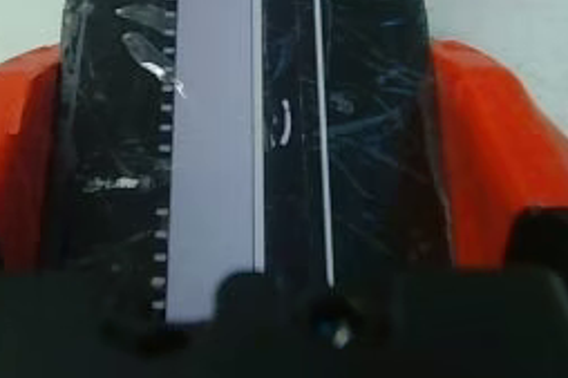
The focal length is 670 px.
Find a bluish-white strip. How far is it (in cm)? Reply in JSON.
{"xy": [213, 74], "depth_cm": 10.8}
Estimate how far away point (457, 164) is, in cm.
10.1
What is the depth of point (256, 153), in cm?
10.3
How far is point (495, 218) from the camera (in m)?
0.088
